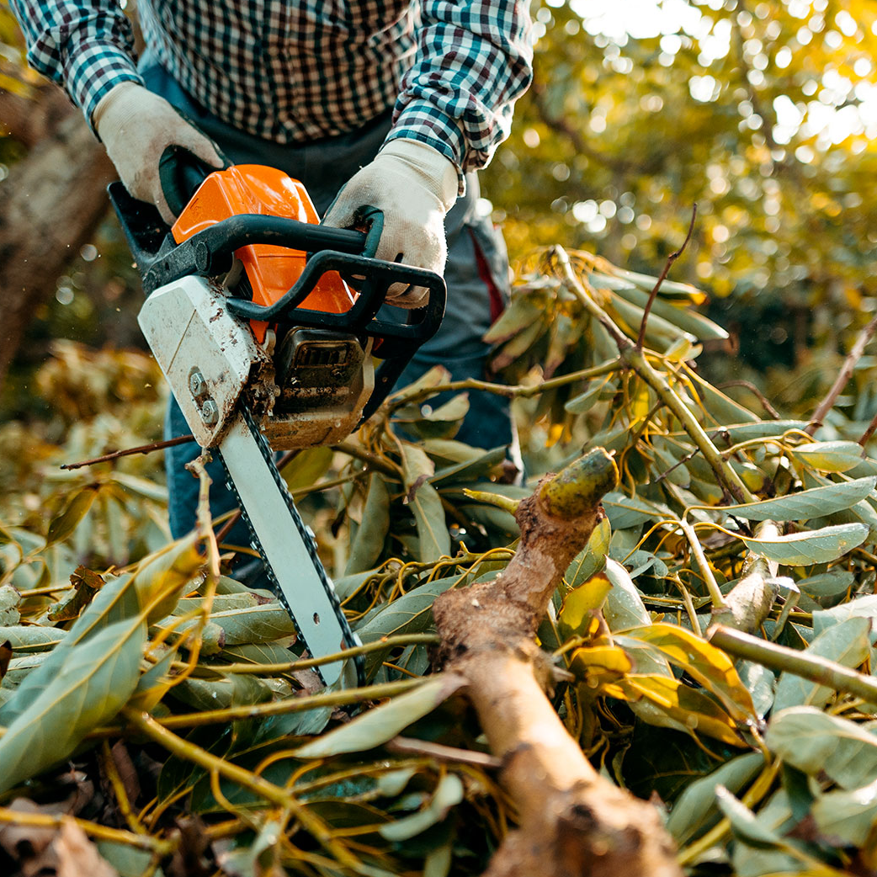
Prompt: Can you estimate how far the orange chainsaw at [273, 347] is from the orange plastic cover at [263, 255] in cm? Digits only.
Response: 9.6

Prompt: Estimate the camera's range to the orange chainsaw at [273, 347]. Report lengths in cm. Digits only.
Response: 88.4

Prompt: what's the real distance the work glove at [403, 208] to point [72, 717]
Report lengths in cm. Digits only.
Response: 59.7

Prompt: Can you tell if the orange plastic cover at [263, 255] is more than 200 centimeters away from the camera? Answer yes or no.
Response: No

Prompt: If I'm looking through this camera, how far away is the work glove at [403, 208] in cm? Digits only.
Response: 99.6

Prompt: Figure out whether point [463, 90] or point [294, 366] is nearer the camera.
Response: point [294, 366]

